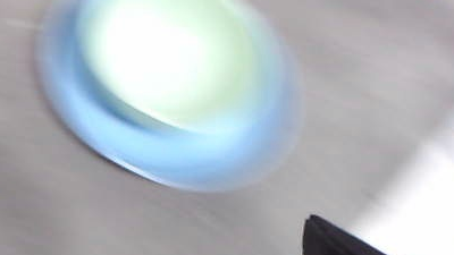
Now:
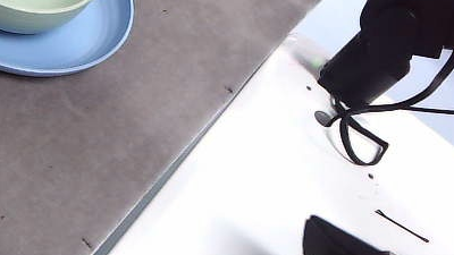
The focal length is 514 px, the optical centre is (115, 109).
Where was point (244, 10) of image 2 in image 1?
[412, 104]
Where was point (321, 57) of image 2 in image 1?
out of view
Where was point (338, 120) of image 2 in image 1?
out of view
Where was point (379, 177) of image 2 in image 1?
out of view
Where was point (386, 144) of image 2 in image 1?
out of view
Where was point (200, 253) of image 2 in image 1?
out of view
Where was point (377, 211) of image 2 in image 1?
out of view
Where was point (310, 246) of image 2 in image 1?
on the gripper
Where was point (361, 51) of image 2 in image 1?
out of view
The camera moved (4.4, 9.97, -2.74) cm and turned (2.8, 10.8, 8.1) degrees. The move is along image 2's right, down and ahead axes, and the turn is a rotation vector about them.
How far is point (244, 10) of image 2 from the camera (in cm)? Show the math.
Same point in image 1: (412, 104)
Lens distortion: small
Corrected for the turn = (412, 104) rotated by (-2.8, -10.8, -8.1) degrees = (293, 97)
Parallax in y = 97 - 10 = 87 px
Pixels from centre = 97 - 109 = -12 px
Depth = (focal length × move down - pixels from centre × move ahead) / parallax = (514 × 9.97 - (-12) × (-2.74)) / 87 = (5124.58 - 32.88) / 87 = 5091.7 / 87 = 58.5 cm
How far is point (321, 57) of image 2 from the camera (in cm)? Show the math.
Same point in image 1: out of view, so can't triangulate
Depth by eye ≈ 58.9 cm
